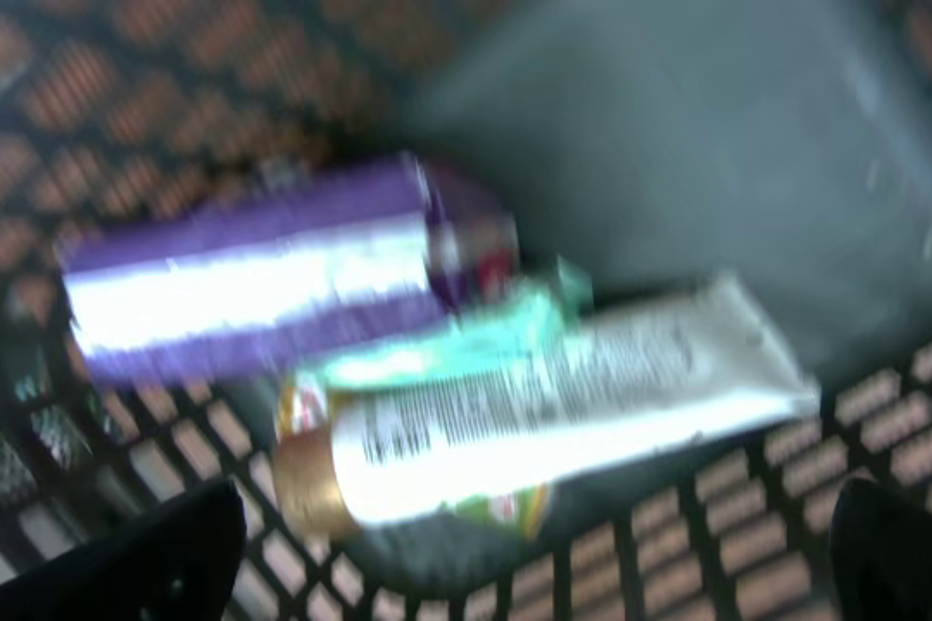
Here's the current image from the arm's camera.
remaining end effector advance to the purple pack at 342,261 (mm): 83
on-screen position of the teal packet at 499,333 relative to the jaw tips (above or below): above
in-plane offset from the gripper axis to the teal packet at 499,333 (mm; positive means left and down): +10, +33
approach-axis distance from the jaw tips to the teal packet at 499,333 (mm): 124
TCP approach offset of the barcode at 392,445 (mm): 102
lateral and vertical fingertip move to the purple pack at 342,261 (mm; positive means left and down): +53, -13
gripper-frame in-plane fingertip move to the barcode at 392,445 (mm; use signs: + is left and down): +52, +71
